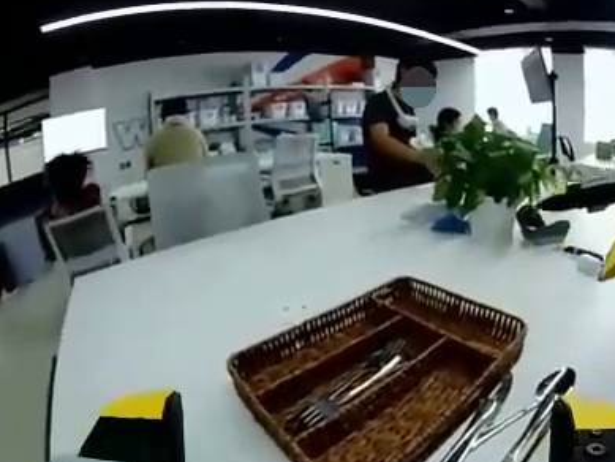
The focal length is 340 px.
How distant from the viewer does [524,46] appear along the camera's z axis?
3.808 metres

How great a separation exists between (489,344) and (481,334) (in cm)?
2.5

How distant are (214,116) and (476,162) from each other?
402.7 centimetres

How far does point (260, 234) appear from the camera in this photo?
1061 mm

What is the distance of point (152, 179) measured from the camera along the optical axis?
3.746ft

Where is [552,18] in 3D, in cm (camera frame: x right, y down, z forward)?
(295.5, -281.8, 275.6)

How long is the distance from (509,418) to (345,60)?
17.685 feet

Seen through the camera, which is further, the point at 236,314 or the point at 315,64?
the point at 315,64

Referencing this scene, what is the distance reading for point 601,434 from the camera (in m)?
0.052

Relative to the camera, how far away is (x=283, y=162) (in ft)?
9.078

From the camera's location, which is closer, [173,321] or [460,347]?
[460,347]

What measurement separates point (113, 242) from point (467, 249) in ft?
5.739

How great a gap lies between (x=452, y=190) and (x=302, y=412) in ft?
2.195

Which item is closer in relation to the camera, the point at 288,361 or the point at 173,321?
the point at 288,361

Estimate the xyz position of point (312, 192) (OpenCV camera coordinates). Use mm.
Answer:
(39, -339, 2940)

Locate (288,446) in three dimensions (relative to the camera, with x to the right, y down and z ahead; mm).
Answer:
(-29, 215, 287)

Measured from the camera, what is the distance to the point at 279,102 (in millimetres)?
4393

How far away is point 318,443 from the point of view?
0.980ft

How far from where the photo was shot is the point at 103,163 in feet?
12.107

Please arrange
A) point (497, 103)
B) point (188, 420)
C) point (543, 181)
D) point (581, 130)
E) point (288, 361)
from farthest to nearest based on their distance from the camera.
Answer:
point (497, 103) → point (581, 130) → point (543, 181) → point (288, 361) → point (188, 420)

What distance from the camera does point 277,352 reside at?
0.452m

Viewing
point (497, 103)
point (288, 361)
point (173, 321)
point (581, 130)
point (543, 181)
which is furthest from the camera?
point (497, 103)

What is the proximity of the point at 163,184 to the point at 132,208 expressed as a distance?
226.1 centimetres
